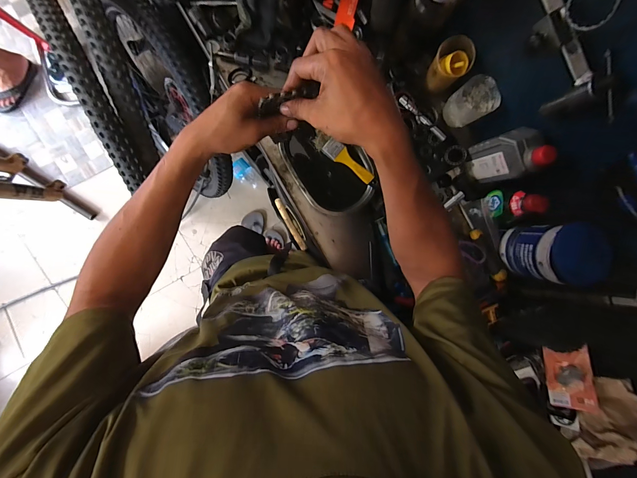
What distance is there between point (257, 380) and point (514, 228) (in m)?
0.572

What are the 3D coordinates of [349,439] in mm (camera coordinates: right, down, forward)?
(21, 132, 190)

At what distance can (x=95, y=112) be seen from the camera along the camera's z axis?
0.692 m

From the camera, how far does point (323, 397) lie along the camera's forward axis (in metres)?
0.216

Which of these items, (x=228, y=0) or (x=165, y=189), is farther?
(x=228, y=0)

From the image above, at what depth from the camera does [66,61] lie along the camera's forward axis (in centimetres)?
65.6

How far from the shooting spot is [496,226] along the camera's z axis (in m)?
0.574

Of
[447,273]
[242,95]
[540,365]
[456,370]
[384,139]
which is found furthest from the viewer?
[540,365]

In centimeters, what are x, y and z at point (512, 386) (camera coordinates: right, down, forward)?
(16.4, 12.4, 24.3)

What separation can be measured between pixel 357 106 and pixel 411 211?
13.5cm

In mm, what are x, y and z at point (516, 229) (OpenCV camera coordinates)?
(390, -19, 563)

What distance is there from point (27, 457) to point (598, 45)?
2.240 feet

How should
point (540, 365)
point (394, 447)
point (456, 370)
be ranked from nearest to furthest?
point (394, 447)
point (456, 370)
point (540, 365)

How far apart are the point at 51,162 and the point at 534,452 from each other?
1828 millimetres

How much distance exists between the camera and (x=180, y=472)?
0.571ft

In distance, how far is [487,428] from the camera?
0.207 metres

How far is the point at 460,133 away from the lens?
0.631 meters

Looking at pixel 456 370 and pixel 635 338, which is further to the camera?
pixel 635 338

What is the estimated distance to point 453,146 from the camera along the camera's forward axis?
0.603 metres

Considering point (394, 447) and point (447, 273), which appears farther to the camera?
point (447, 273)

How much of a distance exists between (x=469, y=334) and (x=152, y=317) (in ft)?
4.735

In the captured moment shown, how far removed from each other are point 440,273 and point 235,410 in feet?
0.938

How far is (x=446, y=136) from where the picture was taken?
60.3 centimetres
